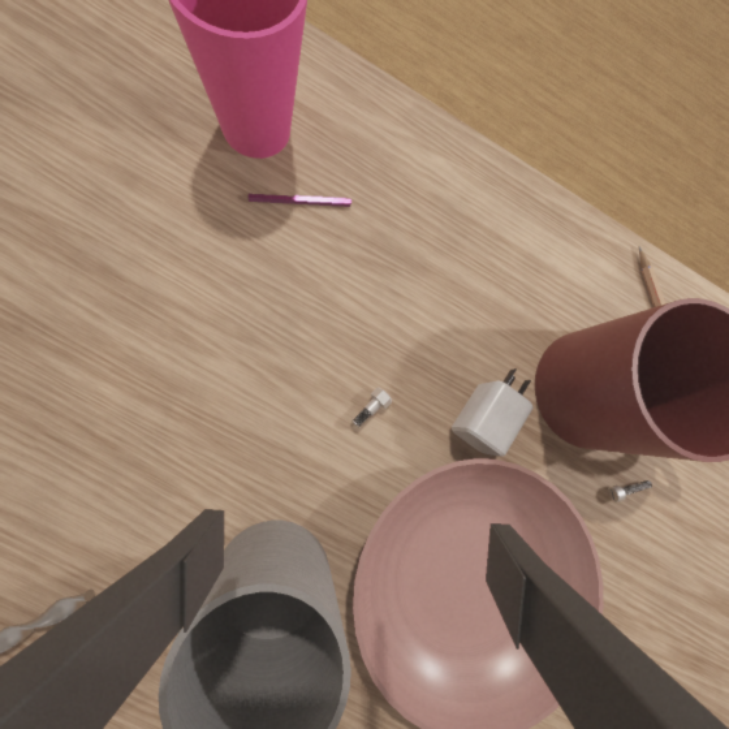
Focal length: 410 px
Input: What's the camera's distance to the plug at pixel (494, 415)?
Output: roughly 26.1 centimetres
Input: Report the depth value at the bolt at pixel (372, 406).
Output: roughly 27.5 centimetres
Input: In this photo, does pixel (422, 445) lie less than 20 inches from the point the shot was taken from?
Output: yes
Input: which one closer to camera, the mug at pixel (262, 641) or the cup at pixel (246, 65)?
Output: the cup
